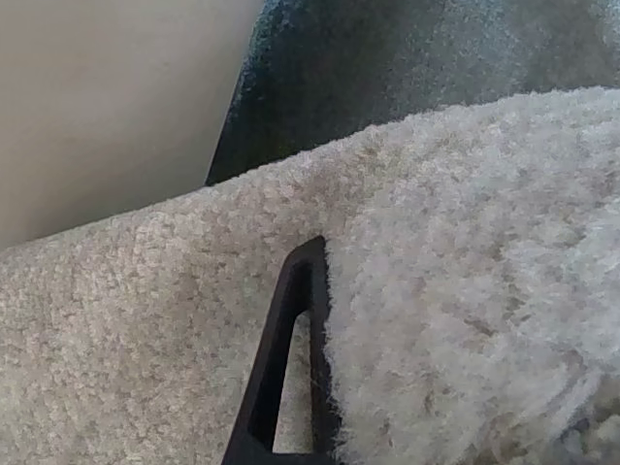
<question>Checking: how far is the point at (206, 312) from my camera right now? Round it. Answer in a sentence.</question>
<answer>The point at (206, 312) has a depth from the camera of 0.17 m.</answer>
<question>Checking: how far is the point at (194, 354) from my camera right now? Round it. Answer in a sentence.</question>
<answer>The point at (194, 354) has a depth from the camera of 0.17 m.</answer>
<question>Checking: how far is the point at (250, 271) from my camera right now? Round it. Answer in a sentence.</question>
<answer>The point at (250, 271) has a depth from the camera of 0.16 m.</answer>
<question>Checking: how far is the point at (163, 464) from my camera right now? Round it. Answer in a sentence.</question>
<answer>The point at (163, 464) has a depth from the camera of 0.16 m.</answer>
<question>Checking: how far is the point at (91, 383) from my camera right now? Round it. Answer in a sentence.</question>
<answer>The point at (91, 383) has a depth from the camera of 0.18 m.</answer>
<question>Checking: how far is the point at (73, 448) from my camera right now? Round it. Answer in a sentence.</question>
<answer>The point at (73, 448) has a depth from the camera of 0.18 m.</answer>
